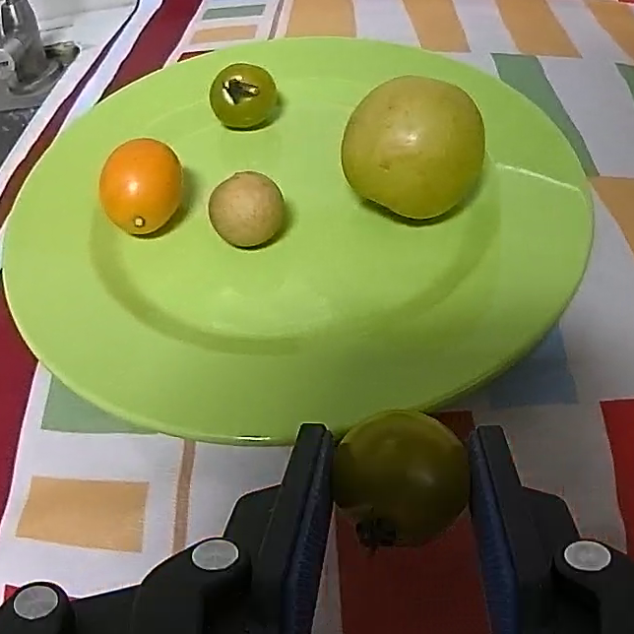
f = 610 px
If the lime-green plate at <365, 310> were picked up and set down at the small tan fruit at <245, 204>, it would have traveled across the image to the left.
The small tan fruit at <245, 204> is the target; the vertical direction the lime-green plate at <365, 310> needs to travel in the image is up.
